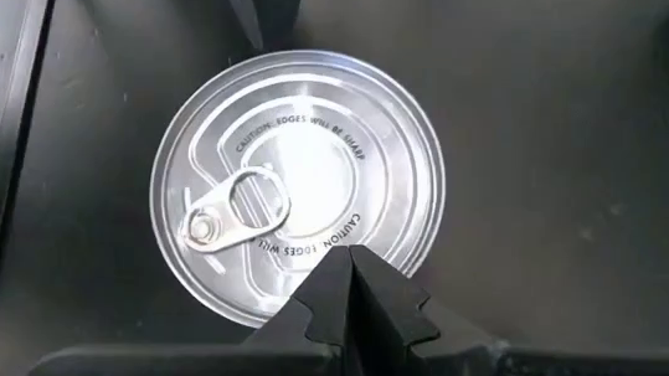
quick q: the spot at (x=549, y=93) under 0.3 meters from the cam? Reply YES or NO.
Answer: YES.
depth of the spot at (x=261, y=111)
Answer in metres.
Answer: 0.147 meters.
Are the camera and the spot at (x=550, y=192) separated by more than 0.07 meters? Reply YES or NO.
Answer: YES.
